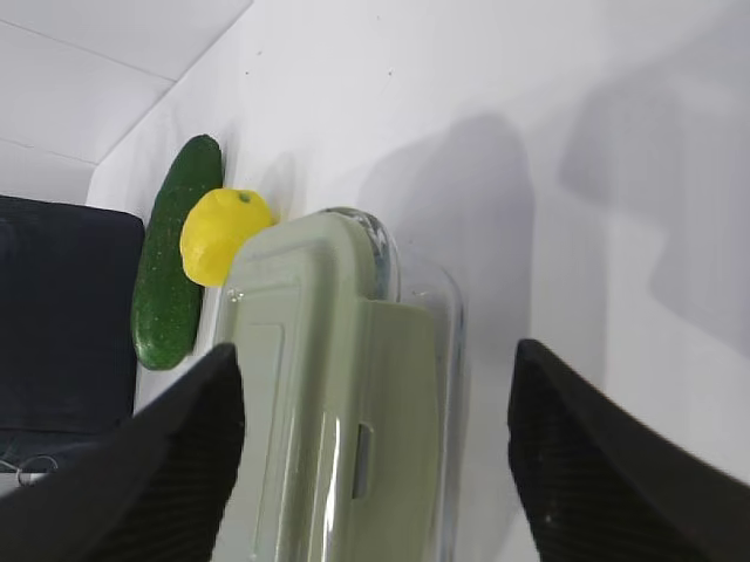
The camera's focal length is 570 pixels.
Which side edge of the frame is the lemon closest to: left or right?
left
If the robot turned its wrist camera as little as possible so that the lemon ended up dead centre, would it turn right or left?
left
